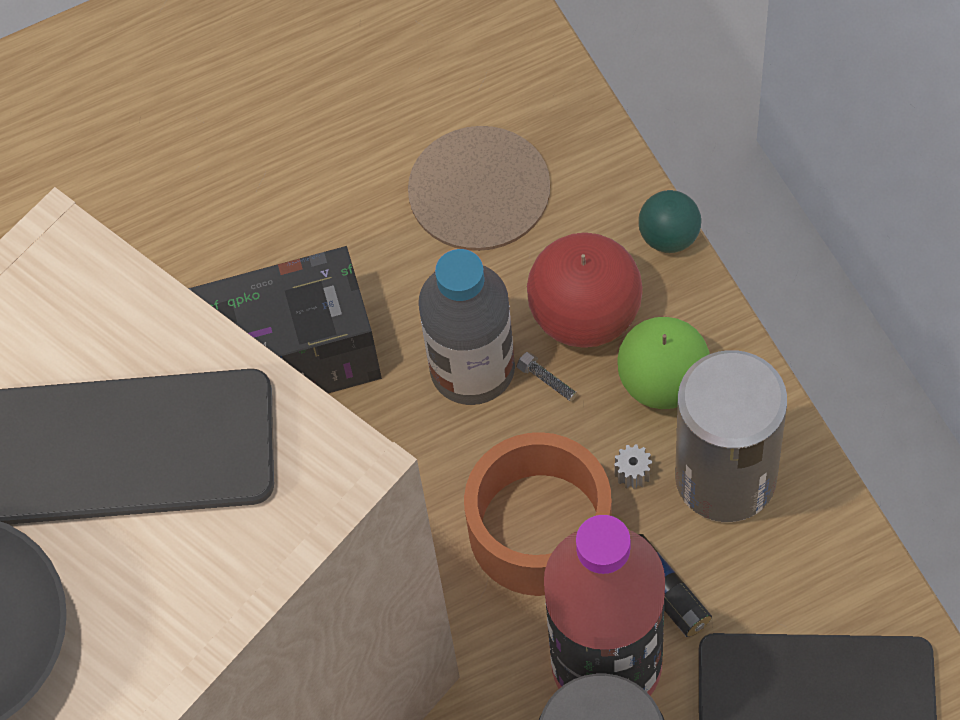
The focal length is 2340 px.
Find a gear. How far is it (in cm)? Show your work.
Position in the image: (633, 466)
Opposite edges: (633, 447), (633, 488)
Apparent size = 488 - 447 = 41 px
Physical size: about 2.7 cm
Distance from the camera = focal length * physical size / apparent size = 2340 * 2.7 / 41 = 154.1 cm
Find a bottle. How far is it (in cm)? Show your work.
Position in the image: (467, 329)
Opposite edges: (423, 331), (510, 322)
Apparent size = sqrt((510 - 423)^2 + (331 - 322)^2) = 87 px
Physical size: about 5.5 cm
Distance from the camera = focal length * physical size / apparent size = 2340 * 5.5 / 87 = 147.9 cm
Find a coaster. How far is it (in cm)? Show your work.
Position in the image: (479, 188)
Opposite edges: (408, 188), (549, 188)
Apparent size = 549 - 408 = 141 px
Physical size: about 9.8 cm
Distance from the camera = focal length * physical size / apparent size = 2340 * 9.8 / 141 = 162.6 cm
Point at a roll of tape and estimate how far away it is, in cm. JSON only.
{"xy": [515, 467], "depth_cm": 151.8}
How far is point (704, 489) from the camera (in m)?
1.47
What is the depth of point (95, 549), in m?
1.17
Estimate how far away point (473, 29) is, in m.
1.70
